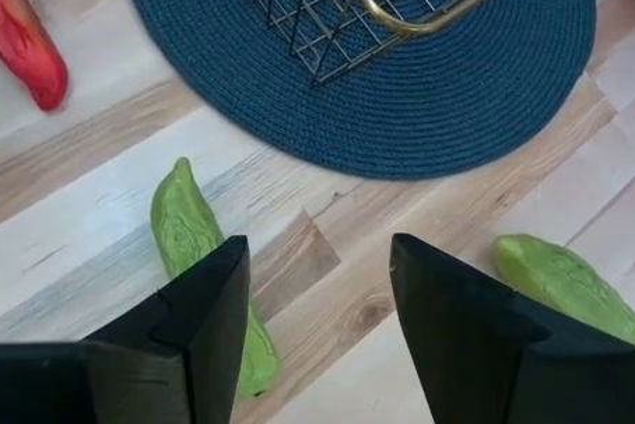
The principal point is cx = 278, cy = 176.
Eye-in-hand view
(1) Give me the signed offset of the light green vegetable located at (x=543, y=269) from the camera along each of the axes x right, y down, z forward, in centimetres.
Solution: (16.0, 5.6, 27.1)
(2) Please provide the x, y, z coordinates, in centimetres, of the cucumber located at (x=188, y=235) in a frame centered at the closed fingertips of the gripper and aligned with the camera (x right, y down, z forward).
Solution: (-5.7, 1.1, 12.3)
